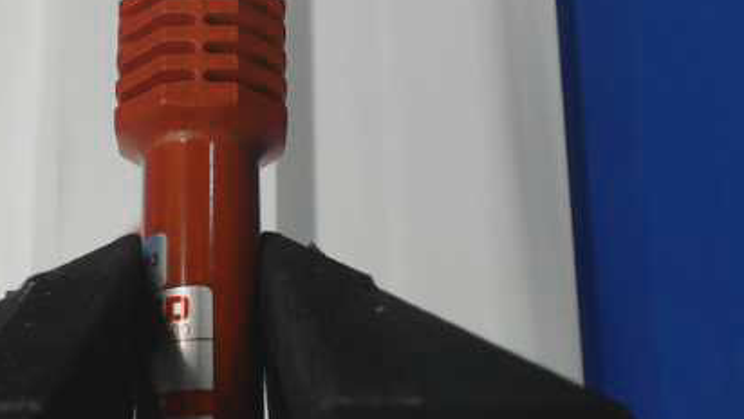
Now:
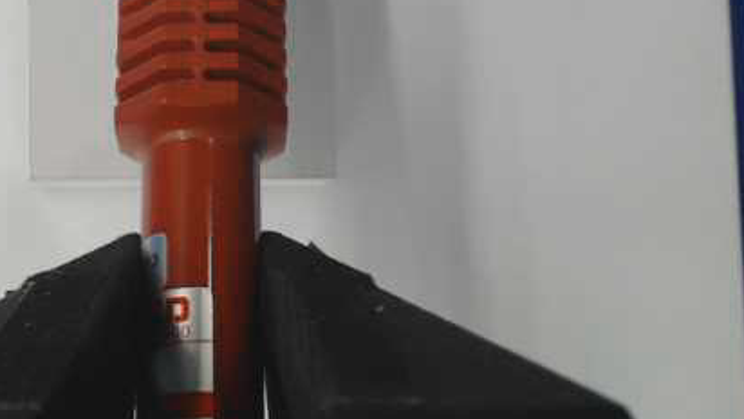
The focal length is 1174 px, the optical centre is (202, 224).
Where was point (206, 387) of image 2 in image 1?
moved
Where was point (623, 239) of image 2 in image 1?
out of view
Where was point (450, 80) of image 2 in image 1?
hidden
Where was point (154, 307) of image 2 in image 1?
moved
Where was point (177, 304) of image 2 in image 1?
moved
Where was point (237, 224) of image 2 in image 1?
on the gripper
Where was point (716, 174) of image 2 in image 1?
out of view
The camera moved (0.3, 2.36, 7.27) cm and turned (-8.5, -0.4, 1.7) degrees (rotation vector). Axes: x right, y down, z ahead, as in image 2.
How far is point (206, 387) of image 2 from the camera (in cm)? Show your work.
Same point in image 1: it moved, so can't triangulate
Depth by eye ≈ 14.7 cm
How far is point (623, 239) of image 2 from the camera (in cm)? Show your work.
Same point in image 1: out of view, so can't triangulate
Depth by eye ≈ 24.2 cm
